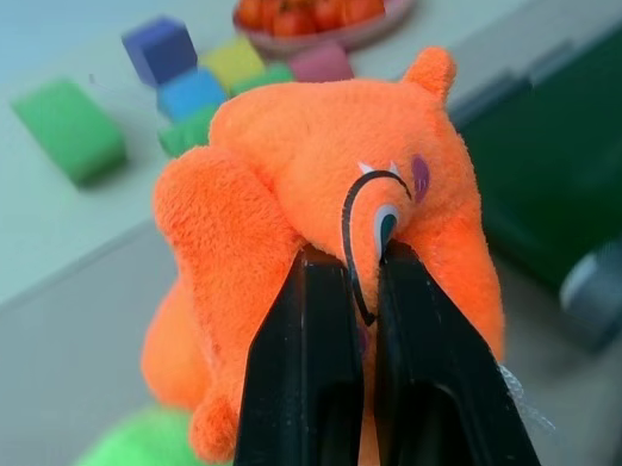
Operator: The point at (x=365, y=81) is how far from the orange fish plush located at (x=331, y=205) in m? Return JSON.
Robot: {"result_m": 0.042}
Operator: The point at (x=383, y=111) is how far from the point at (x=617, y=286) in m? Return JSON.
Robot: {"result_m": 0.101}
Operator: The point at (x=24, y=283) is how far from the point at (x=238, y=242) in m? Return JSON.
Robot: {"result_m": 0.264}
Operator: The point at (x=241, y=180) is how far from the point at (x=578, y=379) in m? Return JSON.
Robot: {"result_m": 0.165}
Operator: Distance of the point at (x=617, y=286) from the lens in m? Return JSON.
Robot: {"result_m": 0.147}
